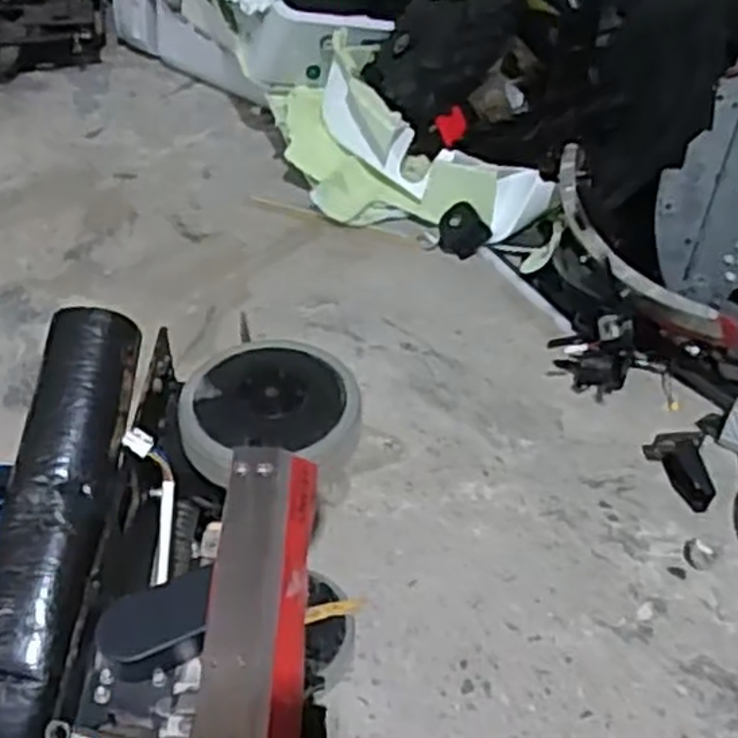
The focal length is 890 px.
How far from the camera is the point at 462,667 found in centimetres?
98.6

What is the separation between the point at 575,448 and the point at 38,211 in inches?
39.75

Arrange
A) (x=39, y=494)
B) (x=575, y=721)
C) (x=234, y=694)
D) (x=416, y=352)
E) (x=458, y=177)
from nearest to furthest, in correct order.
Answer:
(x=234, y=694), (x=39, y=494), (x=575, y=721), (x=416, y=352), (x=458, y=177)

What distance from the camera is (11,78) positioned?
6.253 feet

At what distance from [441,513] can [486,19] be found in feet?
2.71

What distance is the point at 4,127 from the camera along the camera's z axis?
5.742 feet

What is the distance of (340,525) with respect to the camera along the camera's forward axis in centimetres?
111.2

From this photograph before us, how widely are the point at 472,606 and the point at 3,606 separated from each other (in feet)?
2.00

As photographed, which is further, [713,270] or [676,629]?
[713,270]

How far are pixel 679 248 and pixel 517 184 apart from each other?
0.32m

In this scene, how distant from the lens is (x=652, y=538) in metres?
1.11

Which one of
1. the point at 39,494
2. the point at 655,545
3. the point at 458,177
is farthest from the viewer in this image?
the point at 458,177

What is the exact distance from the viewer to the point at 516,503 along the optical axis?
3.758ft

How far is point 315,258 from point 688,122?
62.1 cm

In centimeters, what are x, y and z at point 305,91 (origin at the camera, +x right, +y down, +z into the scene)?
(-11.7, -51.1, 161.1)

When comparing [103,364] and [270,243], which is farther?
[270,243]

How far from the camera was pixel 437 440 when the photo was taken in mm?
1221

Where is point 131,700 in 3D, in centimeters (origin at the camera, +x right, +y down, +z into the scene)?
(-14.8, 20.7, 55.3)

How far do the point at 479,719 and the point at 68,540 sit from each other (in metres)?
0.55

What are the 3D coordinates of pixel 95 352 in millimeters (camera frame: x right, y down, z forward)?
(-194, -12, 621)

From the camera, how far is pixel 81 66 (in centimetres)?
194.4

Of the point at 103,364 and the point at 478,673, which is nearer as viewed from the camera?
the point at 103,364

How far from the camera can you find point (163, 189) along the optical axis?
162.0cm
